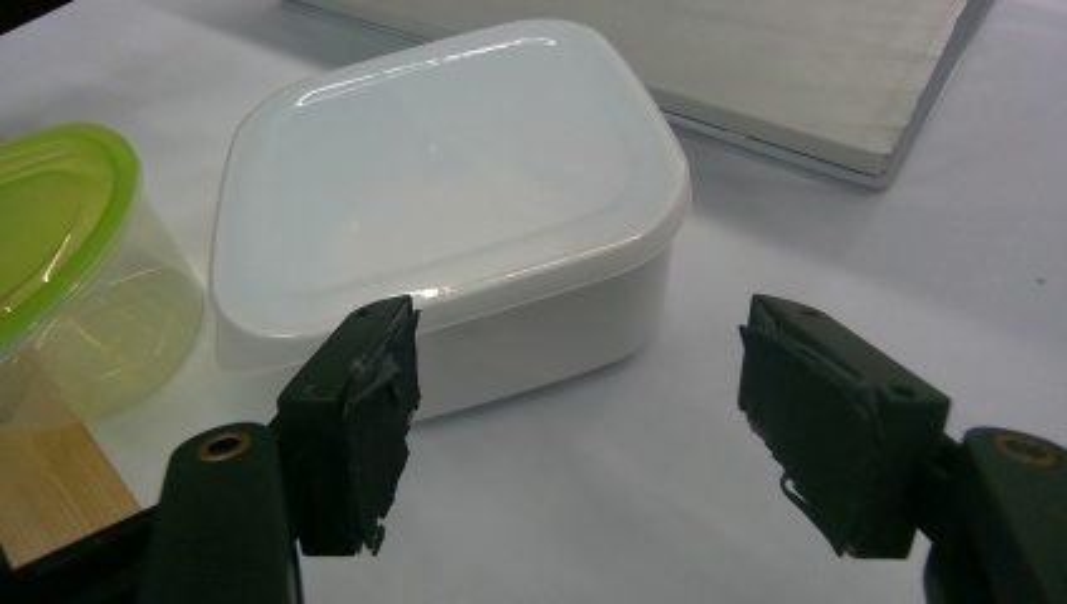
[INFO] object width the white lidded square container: 4.8 inches
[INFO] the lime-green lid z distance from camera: 6.2 inches
